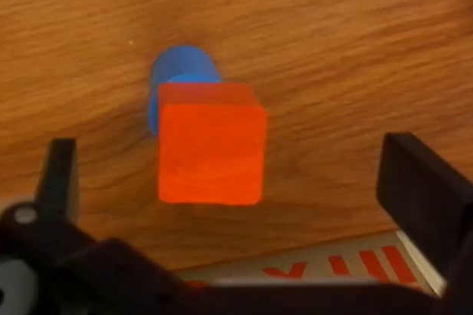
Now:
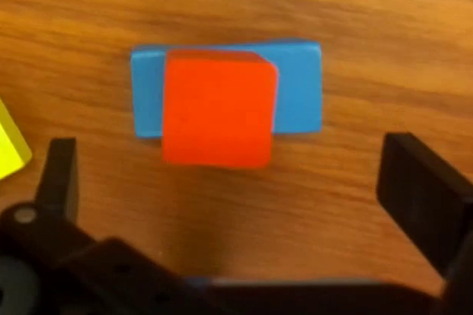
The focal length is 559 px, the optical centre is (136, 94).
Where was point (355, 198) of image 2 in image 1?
out of view
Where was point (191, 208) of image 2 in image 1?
out of view
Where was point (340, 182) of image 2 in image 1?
out of view
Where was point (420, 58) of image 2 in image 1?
out of view
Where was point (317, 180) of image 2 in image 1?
out of view
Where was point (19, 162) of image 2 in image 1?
out of view
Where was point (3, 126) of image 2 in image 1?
out of view
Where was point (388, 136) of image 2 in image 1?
on the gripper
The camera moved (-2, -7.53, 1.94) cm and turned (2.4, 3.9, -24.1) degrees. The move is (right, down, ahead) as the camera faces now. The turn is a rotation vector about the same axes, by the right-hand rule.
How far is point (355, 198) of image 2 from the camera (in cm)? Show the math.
Match in image 1: out of view, so can't triangulate
Estimated depth ≈ 20.4 cm
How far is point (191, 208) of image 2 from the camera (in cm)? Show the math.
Match in image 1: out of view, so can't triangulate
Estimated depth ≈ 20.9 cm
